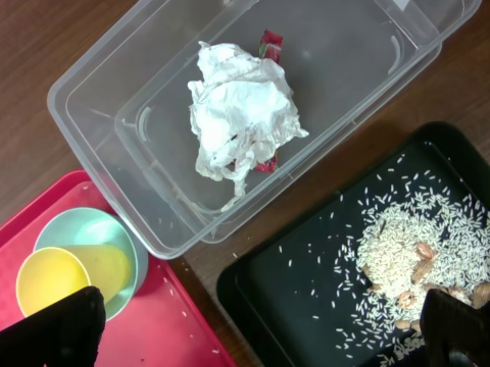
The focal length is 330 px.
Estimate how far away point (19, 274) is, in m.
0.29
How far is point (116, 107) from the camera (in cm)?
36.0
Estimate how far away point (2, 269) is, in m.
0.40
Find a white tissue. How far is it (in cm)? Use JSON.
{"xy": [243, 108], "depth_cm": 31.2}
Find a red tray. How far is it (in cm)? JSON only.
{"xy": [159, 334], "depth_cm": 36.6}
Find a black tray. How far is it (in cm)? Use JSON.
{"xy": [271, 306], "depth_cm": 34.9}
